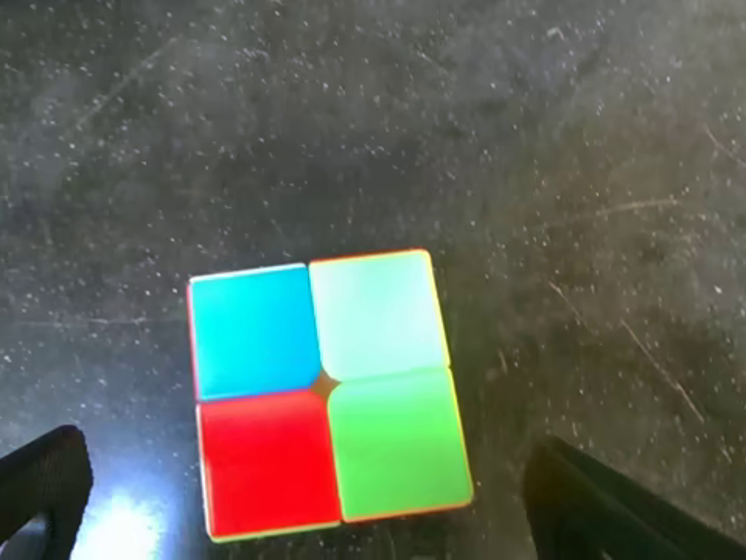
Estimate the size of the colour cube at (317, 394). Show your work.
True size ≈ 4.8 cm
Edges: (196, 410), (450, 377)
Size in the image = sqrt((450 - 196)^2 + (410 - 377)^2) = 256 px
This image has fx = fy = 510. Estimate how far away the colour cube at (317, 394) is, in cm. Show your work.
Distance = focal length * true size / size in the image = 510 * 4.8 / 256 = 9.6 cm
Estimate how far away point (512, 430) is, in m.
0.140
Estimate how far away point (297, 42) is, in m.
0.171
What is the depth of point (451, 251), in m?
0.152
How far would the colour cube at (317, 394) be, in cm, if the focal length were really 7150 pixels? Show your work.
Distance = focal length * true size / size in the image = 7150 * 4.8 / 256 = 134.1 cm
